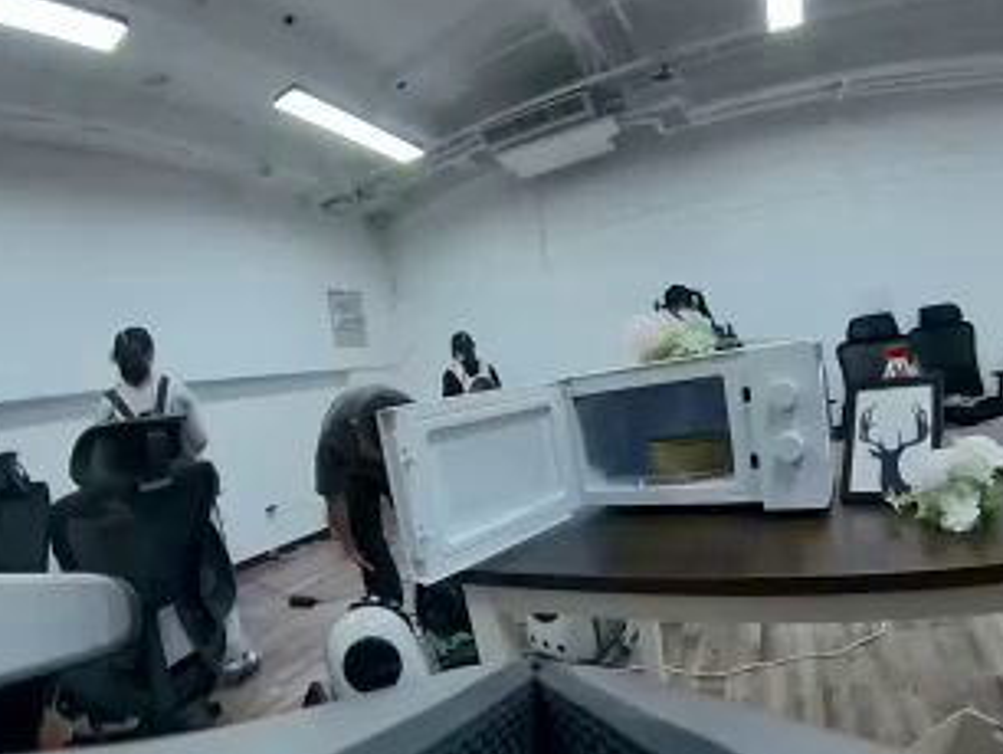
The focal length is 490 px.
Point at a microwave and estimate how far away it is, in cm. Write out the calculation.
Pixel: (483, 470)
Edges: (395, 498), (827, 418)
Apparent size = sqrt((827 - 395)**2 + (498 - 418)**2) = 439 px
True size ~ 62.0 cm
Distance = focal length * true size / apparent size = 490 * 62.0 / 439 = 69.2 cm
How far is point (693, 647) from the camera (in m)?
1.728
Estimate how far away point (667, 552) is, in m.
0.672
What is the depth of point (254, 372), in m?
3.787
